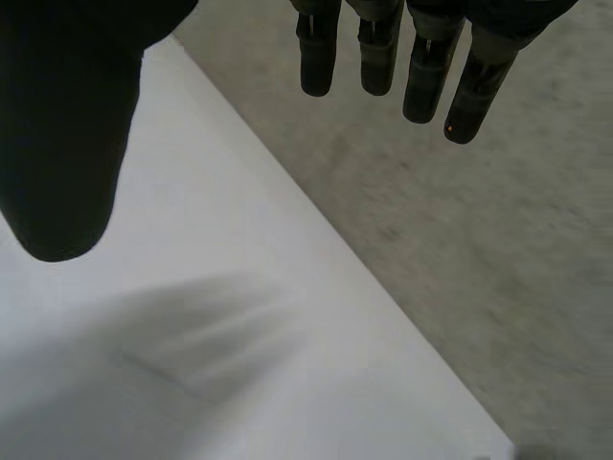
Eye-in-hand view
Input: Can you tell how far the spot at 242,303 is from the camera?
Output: 31.5 cm.
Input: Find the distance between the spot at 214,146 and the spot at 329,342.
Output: 31.4 cm.
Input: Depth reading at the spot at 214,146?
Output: 52.9 cm.
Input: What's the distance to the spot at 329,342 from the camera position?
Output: 37.6 cm.
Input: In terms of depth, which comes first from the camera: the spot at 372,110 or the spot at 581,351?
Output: The spot at 581,351.
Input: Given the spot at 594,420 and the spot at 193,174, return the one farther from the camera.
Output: The spot at 594,420.
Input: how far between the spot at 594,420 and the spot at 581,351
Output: 9.9 cm.
